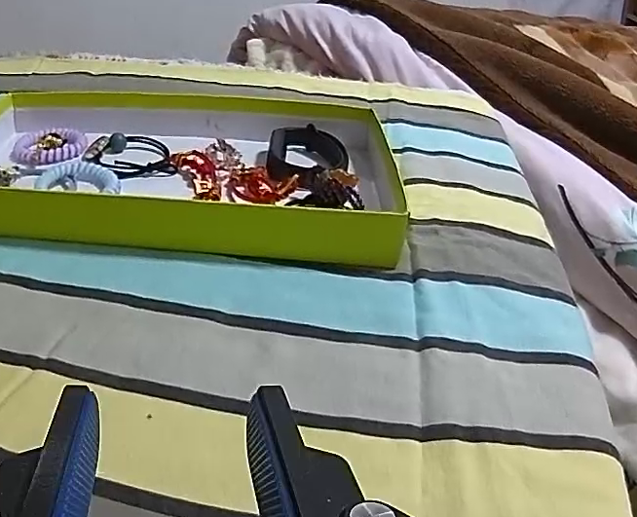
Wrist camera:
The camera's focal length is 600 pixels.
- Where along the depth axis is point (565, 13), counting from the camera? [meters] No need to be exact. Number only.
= 2.01
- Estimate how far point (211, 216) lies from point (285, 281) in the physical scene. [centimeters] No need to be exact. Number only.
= 5
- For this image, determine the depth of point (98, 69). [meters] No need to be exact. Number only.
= 0.55
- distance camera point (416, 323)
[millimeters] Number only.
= 294
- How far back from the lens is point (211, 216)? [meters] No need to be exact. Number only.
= 0.30
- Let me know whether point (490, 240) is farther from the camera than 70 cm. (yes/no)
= no
